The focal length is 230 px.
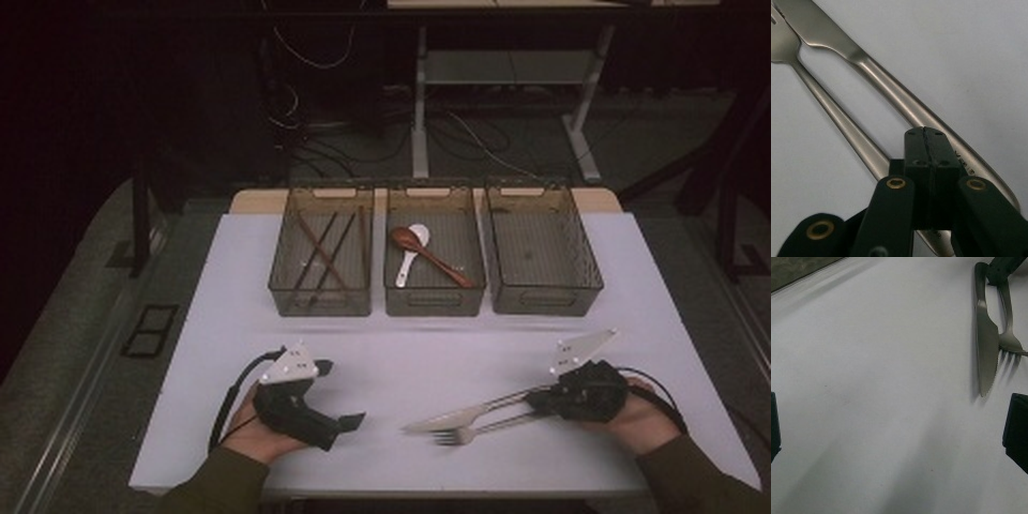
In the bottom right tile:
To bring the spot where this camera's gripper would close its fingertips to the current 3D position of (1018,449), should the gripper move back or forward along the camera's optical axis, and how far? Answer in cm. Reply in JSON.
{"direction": "back", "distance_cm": 3.3}

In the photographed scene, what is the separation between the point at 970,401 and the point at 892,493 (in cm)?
8.5

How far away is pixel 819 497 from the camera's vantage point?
0.353 feet

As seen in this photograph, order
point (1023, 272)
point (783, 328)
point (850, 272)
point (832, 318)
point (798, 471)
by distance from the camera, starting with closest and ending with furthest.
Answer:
1. point (798, 471)
2. point (783, 328)
3. point (832, 318)
4. point (850, 272)
5. point (1023, 272)

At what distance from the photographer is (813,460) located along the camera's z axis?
0.117 metres

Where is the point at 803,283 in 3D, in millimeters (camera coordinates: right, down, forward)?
(-90, -96, 209)

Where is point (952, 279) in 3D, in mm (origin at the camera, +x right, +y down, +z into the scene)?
(60, -123, 279)

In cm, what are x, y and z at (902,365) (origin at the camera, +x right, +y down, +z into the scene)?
(0.1, -1.5, 17.5)

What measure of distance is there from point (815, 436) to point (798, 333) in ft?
0.284

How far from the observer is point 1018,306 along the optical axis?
271mm

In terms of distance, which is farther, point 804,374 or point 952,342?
point 952,342

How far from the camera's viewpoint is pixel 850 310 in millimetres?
201

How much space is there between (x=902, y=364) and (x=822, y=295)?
10.3cm

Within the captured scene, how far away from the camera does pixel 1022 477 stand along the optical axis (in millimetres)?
143

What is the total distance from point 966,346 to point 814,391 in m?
0.133

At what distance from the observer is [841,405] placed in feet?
0.464

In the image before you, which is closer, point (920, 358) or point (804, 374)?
point (804, 374)

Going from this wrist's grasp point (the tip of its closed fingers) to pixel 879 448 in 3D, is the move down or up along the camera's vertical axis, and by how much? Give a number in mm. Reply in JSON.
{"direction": "down", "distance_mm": 28}

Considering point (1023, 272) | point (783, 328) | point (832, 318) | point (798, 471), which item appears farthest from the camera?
point (1023, 272)

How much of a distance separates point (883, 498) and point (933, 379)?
0.090 meters

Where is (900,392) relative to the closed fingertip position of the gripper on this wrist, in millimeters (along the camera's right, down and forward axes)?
(5, -3, 45)

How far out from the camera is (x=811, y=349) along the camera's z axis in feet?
0.533

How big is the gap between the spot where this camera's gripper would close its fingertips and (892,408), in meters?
0.037

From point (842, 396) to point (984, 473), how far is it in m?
0.095

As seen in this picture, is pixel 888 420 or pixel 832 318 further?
pixel 832 318

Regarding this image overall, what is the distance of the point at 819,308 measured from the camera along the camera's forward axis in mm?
193

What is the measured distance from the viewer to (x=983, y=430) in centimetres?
15.7
